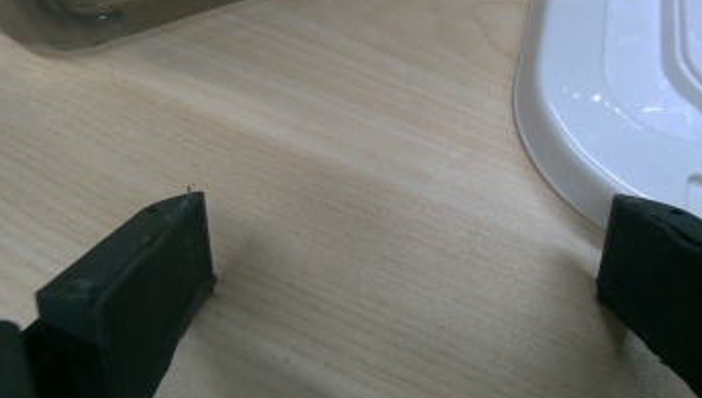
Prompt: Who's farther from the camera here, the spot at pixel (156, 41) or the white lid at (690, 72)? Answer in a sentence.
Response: Checking the spot at pixel (156, 41) against the white lid at (690, 72), the farther from the camera turns out to be the spot at pixel (156, 41).

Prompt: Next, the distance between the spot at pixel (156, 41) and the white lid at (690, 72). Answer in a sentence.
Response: The real-world distance between the spot at pixel (156, 41) and the white lid at (690, 72) is approximately 0.151 m.

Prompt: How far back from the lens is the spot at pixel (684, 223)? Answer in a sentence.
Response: The scene depth at the spot at pixel (684, 223) is 0.070 m.

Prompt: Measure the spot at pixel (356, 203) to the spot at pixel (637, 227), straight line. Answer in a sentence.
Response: Measured in 3D, the distance from the spot at pixel (356, 203) to the spot at pixel (637, 227) is 0.060 m.

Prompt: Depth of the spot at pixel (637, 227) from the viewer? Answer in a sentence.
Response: The z-distance from the camera to the spot at pixel (637, 227) is 0.074 m.

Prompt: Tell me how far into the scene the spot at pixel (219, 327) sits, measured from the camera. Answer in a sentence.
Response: The depth of the spot at pixel (219, 327) is 0.097 m.

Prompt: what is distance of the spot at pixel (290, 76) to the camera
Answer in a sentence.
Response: The spot at pixel (290, 76) appears at a camera distance of 0.128 m.

